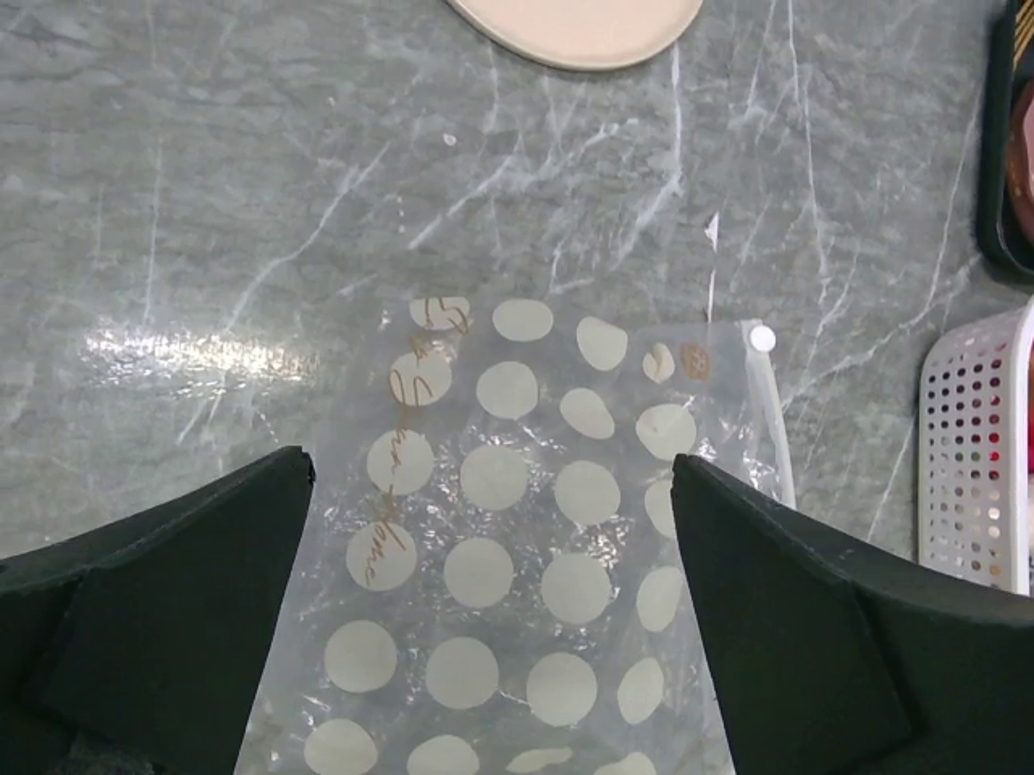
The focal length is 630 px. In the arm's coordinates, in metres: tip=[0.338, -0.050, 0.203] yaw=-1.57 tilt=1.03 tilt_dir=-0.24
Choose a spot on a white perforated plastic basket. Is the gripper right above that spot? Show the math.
White perforated plastic basket: at (975, 370)
Spot straight below the gripper: (390, 460)
Offset right in the picture ≈ 0.368 m
Offset up in the picture ≈ 0.059 m
Picture right, in the arm's axes = (cos(yaw), sin(yaw)) = (cos(-1.57), sin(-1.57)) = (0.001, -1.000)
Picture up, in the arm's axes = (-sin(yaw), cos(yaw)) = (1.000, 0.001)
Move = offset right × picture right + offset up × picture up = 0.368 × (0.001, -1.000) + 0.059 × (1.000, 0.001) = (0.059, -0.368) m
Goal = tip + move = (0.338, -0.050) + (0.059, -0.368) = (0.397, -0.418) m
Length of the move = √(0.059² + (-0.368)²) = 0.373 m
Lined up (within 0.02 m)? 0.373 ≥ 0.02, so no
